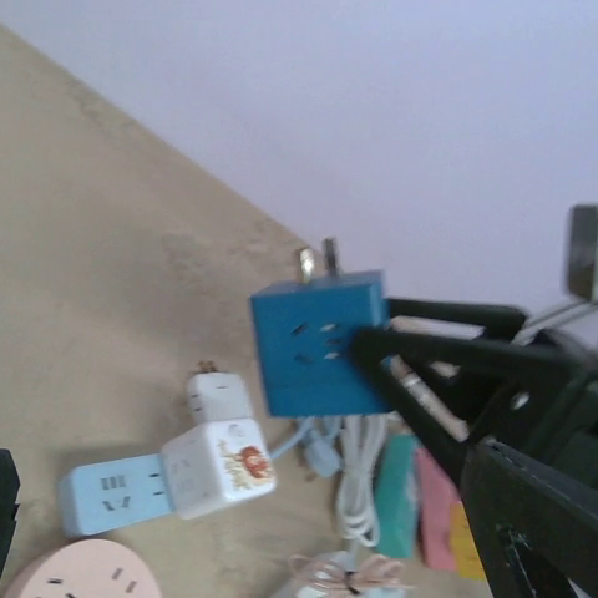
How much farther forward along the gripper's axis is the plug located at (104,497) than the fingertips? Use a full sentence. Moving straight along its axis, the tool tip reaches the level of the plug located at (104,497) after 162 mm.
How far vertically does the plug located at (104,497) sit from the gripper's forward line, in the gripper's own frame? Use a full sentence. On the wrist cam picture, the plug located at (104,497) is away from where the fingers aim, vertically, by 186 mm down.
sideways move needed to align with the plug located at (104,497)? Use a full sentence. The side offset from the fingertips to the plug located at (104,497) works out to 88 mm left.
